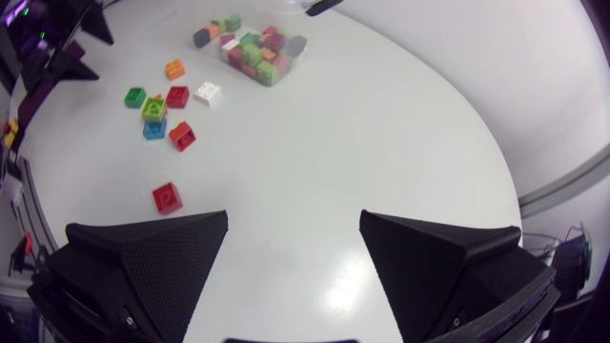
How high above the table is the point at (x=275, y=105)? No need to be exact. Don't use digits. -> zero inches
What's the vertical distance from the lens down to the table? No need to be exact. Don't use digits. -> eleven inches
